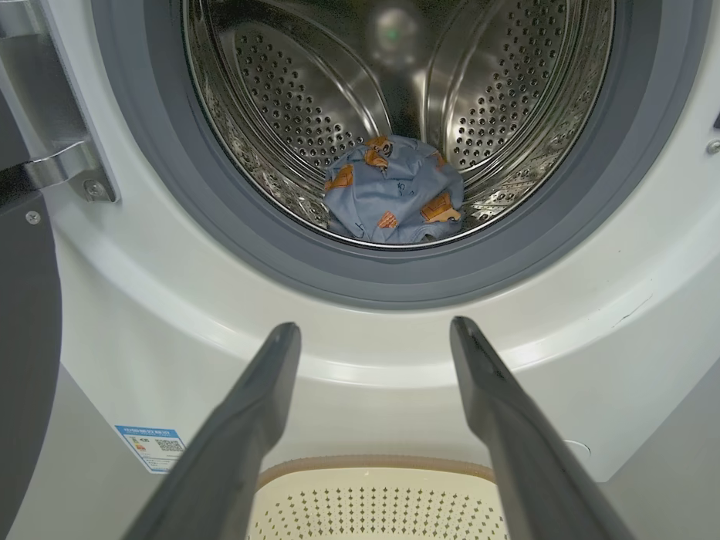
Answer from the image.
nearest to cam (the steel drum near (397, 92)|the spot at (482, 474)): the spot at (482, 474)
depth to the spot at (518, 268): 268mm
distance to the spot at (275, 114) minus distance to the spot at (344, 217): 136mm
the spot at (434, 251) camera distance: 316mm
the spot at (26, 52) depth: 180mm
the spot at (336, 244) distance from viewpoint: 325mm
3D dist the steel drum near (397, 92) to the spot at (26, 52): 411mm
